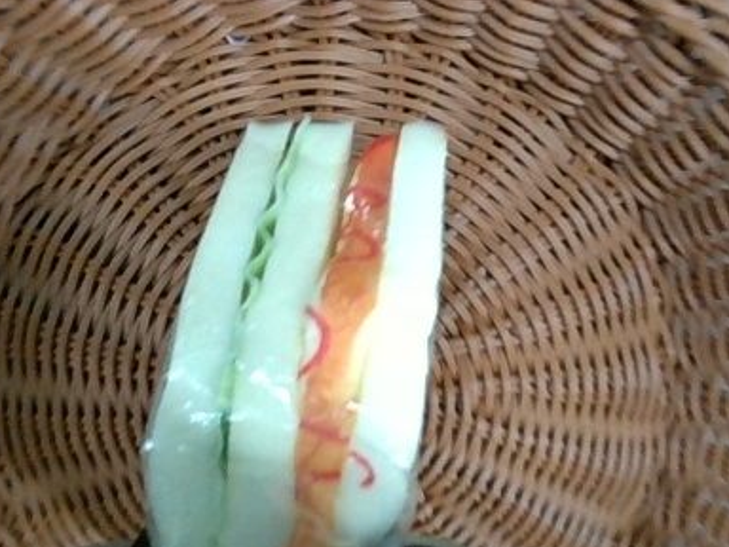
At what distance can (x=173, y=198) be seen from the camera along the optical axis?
0.222m

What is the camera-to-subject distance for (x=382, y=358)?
14.9 cm

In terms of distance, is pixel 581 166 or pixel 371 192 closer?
pixel 371 192

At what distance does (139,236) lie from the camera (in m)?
0.221

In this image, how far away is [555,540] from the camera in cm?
23.3

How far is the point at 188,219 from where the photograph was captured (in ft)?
0.721

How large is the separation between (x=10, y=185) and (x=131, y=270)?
4.2 centimetres

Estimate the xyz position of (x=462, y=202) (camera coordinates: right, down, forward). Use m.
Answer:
(0.030, -0.022, 0.223)

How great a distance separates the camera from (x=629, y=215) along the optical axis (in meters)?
0.226

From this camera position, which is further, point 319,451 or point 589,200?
point 589,200

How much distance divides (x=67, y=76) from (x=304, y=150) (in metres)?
0.081

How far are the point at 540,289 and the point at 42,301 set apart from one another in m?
0.150

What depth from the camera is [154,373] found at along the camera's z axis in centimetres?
22.4

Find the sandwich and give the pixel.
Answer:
(316,335)

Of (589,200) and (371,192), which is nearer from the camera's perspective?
(371,192)

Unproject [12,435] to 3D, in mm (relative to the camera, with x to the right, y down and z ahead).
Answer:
(-108, 50, 227)

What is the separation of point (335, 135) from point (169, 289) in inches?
3.18

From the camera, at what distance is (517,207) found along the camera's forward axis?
22.1cm
